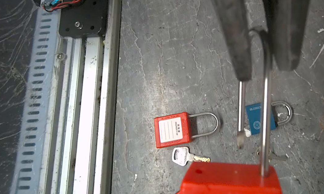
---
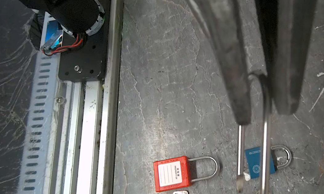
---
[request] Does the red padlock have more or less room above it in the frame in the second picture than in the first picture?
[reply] More
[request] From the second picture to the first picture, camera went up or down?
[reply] Down
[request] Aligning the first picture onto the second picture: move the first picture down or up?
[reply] Down
